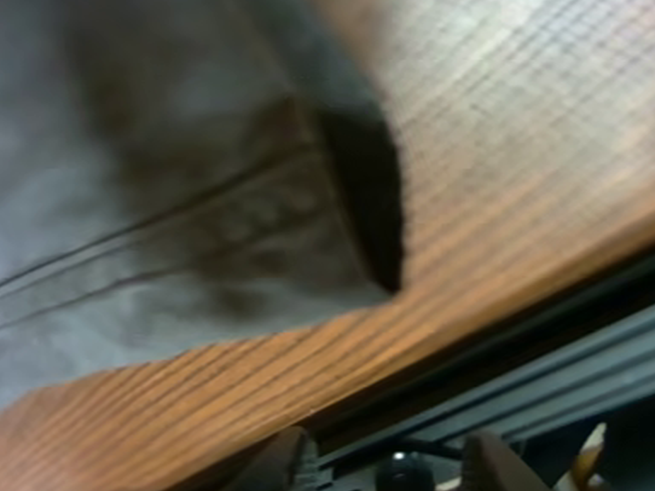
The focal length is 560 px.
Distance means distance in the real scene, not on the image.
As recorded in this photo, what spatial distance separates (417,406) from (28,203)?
5.36 inches

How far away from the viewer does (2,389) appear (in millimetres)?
168

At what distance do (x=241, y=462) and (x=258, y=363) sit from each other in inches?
3.96

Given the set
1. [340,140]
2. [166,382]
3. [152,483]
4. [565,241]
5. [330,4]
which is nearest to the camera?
[330,4]

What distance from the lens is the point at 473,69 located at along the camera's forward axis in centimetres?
10.4

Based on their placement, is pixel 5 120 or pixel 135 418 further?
pixel 135 418

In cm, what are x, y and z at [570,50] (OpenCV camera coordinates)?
(4.6, -3.7, 10.1)

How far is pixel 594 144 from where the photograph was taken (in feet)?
0.392

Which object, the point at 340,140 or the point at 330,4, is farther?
the point at 340,140

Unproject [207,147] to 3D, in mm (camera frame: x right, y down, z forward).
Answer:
(-23, -19, 113)

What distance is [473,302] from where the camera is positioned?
0.169 m

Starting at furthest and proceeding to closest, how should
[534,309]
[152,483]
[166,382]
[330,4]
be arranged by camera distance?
1. [152,483]
2. [166,382]
3. [534,309]
4. [330,4]

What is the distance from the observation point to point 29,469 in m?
0.259

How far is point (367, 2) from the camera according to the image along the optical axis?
0.093 metres

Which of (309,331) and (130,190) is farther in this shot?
(309,331)

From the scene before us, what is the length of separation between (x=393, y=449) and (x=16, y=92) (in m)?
0.170

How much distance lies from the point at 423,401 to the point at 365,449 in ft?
0.116

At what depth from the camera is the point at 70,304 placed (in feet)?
0.457

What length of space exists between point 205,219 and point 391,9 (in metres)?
0.058

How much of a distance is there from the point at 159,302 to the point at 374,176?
0.059m

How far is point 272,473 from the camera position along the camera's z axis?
7.6 centimetres

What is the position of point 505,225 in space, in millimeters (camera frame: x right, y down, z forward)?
(47, -5, 141)

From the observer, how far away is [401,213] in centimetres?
13.6
